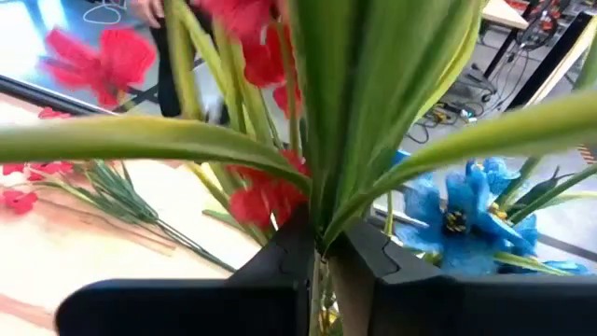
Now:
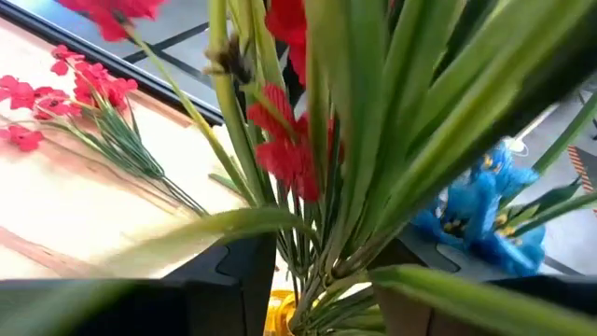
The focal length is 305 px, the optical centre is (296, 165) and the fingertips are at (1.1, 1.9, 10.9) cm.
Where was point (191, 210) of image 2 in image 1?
[188, 249]
